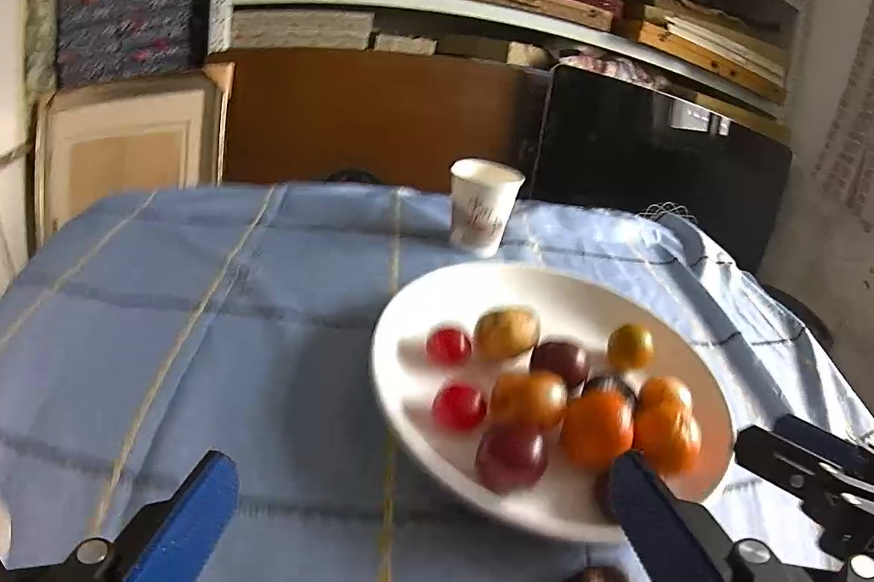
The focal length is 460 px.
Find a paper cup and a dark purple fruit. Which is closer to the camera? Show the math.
Paper cup: at (485, 189), depth ≈ 42.6 cm
Dark purple fruit: at (563, 357), depth ≈ 28.7 cm
Depths: 28.7 < 42.6
Closer: dark purple fruit
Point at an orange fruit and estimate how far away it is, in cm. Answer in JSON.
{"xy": [596, 428], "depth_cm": 23.5}
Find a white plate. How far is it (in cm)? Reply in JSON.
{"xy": [579, 311], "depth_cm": 38.2}
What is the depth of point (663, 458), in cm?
23.4
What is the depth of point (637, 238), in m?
0.582
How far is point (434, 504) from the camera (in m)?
0.235
